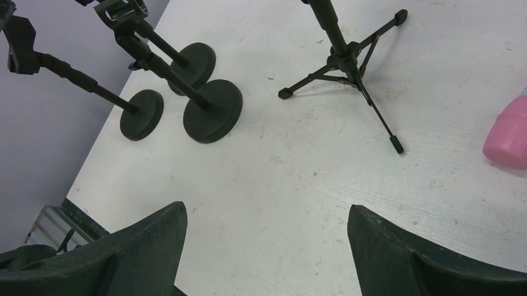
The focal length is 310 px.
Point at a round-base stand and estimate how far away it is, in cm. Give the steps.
Location: (209, 124)
Edges: (192, 137), (234, 84)
Size in the image = √((234 - 192)² + (137 - 84)²) = 68 px
True size ≈ 11.1 cm
Distance from the camera = focal length × true size / size in the image = 310 × 11.1 / 68 = 50.6 cm
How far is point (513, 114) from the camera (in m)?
0.28
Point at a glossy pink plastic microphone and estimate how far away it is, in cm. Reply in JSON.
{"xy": [526, 123], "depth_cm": 27.1}
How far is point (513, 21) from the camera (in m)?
0.34
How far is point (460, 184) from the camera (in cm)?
31.8
